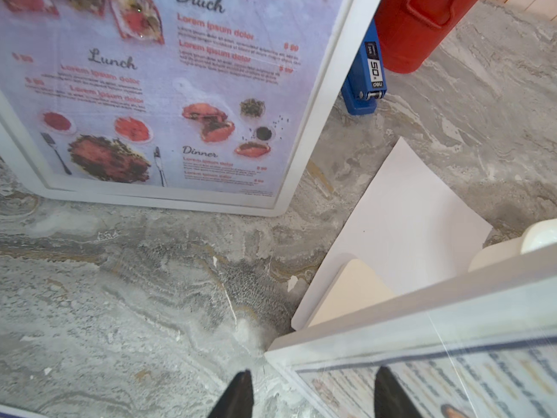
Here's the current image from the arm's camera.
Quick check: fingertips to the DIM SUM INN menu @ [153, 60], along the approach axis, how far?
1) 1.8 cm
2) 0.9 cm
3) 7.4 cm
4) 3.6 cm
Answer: 3
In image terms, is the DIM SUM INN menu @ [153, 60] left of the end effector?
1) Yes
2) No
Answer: 1
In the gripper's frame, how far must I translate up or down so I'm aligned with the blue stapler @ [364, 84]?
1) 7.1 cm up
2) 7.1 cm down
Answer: 1
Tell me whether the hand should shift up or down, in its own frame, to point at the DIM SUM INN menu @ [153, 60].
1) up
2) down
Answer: 1
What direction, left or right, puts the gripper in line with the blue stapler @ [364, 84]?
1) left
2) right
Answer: 2
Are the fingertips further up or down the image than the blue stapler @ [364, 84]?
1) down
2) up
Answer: 1
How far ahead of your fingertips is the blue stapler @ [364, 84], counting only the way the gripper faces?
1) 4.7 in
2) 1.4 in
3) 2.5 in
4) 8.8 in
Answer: 4
